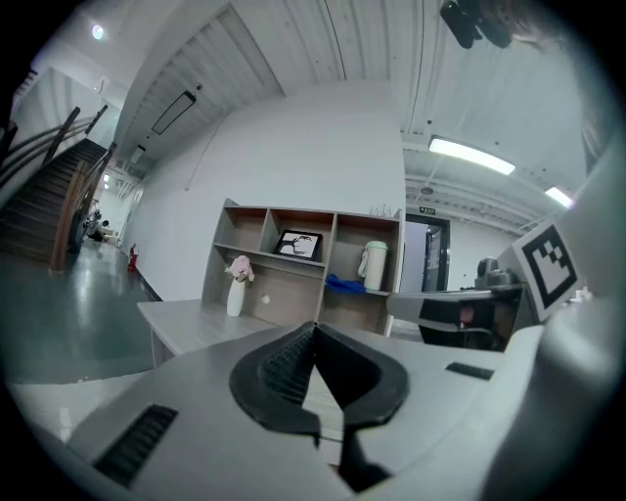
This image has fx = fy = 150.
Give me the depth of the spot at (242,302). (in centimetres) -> 68
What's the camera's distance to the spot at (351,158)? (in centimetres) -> 75
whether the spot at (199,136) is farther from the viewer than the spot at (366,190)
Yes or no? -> yes
